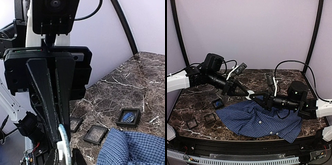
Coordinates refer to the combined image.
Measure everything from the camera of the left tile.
Which of the spot at pixel column 94, row 102 and the brooch @ column 65, row 146 is at the front, depth-wise? Format: JSON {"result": "brooch @ column 65, row 146"}
How far from the camera would you say the spot at pixel column 156, row 151 is in cm? Format: JSON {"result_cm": 28}
How long would a straight line from the brooch @ column 65, row 146 to the spot at pixel column 45, row 99 be in cm? Format: JSON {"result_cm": 4}
Determine whether the spot at pixel column 83, row 91 is positioned at a distance of less than 30 cm from the camera. Format: JSON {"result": true}
What is the depth value of the spot at pixel column 45, row 99 in cm? Format: JSON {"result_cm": 10}
